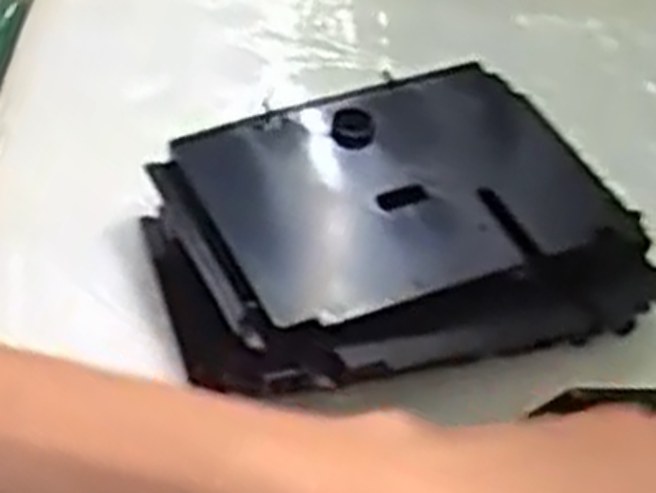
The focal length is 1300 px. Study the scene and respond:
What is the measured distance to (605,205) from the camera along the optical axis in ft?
1.922

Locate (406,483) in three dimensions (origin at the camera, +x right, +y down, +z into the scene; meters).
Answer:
(0.022, 0.067, 0.366)

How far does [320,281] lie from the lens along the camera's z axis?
53.0 cm

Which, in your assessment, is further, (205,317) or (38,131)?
(38,131)

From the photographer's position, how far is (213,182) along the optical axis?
1.895 feet

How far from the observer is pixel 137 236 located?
0.616m

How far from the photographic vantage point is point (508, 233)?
22.04 inches

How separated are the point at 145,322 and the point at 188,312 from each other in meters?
0.040

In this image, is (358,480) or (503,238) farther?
(503,238)

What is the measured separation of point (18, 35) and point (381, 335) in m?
0.305

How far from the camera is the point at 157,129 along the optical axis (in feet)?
2.224

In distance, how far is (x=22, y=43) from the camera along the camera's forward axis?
72.6cm

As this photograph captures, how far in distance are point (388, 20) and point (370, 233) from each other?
0.805 feet

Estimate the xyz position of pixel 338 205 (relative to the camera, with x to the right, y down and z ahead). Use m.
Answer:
(0.005, -0.018, 0.564)

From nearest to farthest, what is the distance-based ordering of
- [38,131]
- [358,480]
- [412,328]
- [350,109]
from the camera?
[358,480] → [412,328] → [350,109] → [38,131]

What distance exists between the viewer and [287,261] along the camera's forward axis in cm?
54.4

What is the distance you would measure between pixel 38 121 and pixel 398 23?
0.733 ft

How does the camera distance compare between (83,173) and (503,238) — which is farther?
(83,173)

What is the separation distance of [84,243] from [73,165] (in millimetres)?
55

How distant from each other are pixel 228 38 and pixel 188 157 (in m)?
0.189

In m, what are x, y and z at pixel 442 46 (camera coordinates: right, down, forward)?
(0.066, -0.115, 0.756)

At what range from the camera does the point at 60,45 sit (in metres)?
0.735

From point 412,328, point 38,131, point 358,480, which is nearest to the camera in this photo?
point 358,480
